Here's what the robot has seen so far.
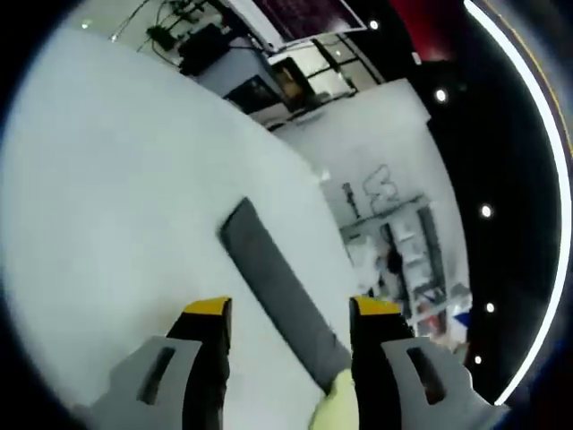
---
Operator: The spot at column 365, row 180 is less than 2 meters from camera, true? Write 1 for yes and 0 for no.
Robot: 0
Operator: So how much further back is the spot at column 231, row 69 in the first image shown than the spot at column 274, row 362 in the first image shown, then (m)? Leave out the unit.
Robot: 1.38
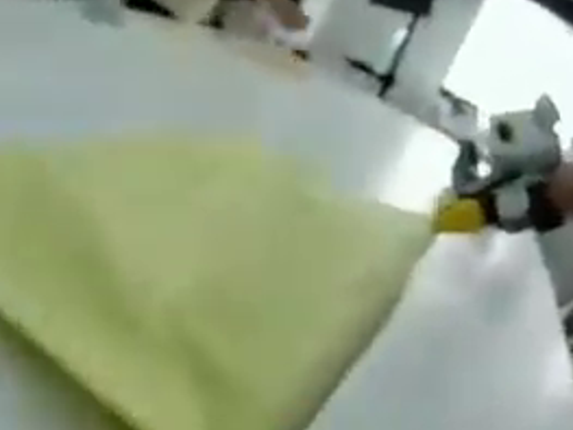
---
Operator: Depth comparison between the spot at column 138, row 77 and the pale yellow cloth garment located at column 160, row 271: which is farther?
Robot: spot at column 138, row 77
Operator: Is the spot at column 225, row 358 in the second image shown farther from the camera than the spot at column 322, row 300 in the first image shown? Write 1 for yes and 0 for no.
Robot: 0
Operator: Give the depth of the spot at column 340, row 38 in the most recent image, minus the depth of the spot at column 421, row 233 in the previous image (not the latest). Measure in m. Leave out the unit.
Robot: 2.66
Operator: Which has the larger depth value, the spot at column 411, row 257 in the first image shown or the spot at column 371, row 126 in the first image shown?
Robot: spot at column 371, row 126 in the first image shown
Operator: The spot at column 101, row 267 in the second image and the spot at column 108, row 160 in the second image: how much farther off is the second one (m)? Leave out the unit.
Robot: 0.09
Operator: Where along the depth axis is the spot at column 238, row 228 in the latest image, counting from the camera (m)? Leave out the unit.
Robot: 0.28
